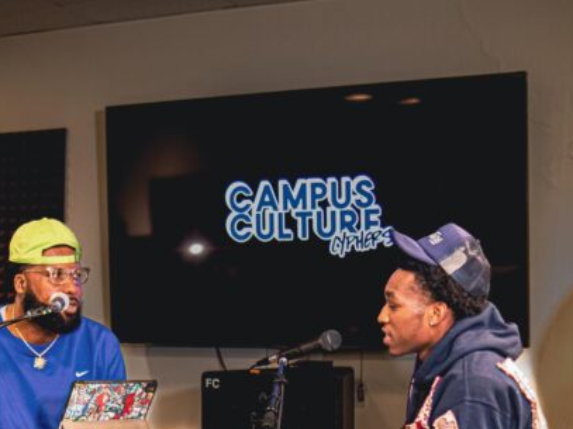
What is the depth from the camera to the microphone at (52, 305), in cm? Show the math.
Edge pixels: (26, 311), (69, 304)
True size across the line of sight ≈ 11.0 cm
Size in pixels = √((69 − 26)² + (311 − 304)²) = 44 px
Focal length ≈ 1100 px
Depth = focal length × true size / size in pixels = 1100 × 11.0 / 44 = 275.0 cm
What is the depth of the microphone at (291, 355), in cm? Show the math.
Edge pixels: (251, 372), (341, 336)
True size across the line of sight ≈ 22.3 cm
Size in pixels = √((341 − 251)² + (372 − 336)²) = 97 px
Depth = focal length × true size / size in pixels = 1100 × 22.3 / 97 = 252.9 cm
